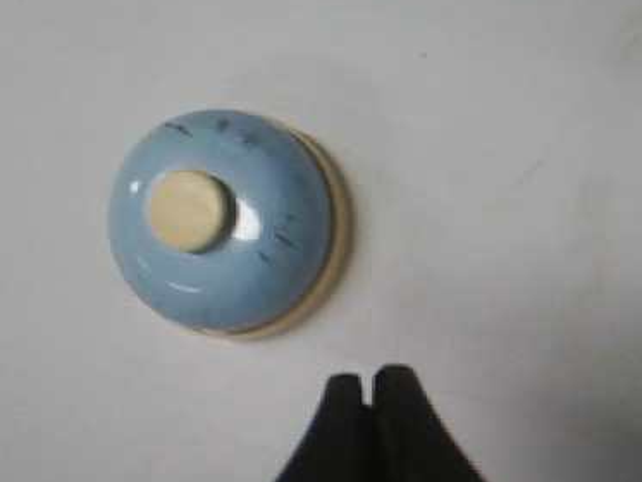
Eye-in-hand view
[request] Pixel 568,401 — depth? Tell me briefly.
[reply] The depth is 8.8 in.
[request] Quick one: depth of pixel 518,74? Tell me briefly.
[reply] Approximately 9.3 in.
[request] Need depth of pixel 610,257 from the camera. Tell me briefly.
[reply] Approximately 8.9 in.
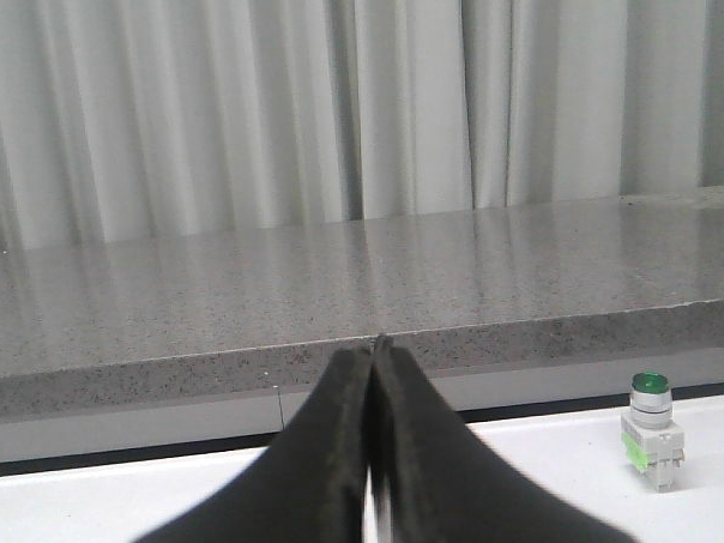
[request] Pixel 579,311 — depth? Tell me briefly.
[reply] The depth is 20.8 in.
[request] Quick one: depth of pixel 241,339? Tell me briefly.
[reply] Approximately 21.5 in.
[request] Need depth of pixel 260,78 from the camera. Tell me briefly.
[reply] Approximately 40.4 in.
